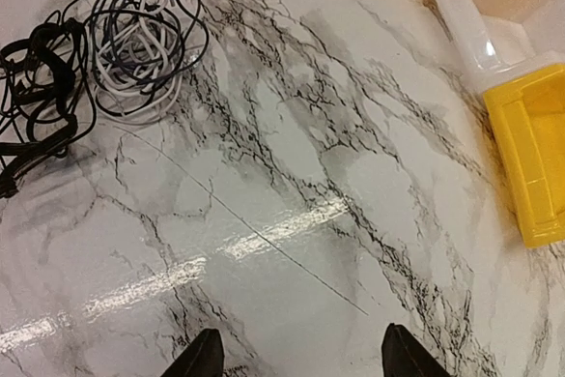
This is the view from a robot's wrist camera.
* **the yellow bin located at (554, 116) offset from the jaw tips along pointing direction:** 21.4cm
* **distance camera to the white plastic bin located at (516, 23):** 31.1cm
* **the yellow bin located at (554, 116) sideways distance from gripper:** right by 26.7cm
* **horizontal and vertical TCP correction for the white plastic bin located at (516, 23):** right by 25.6cm; up by 11.5cm
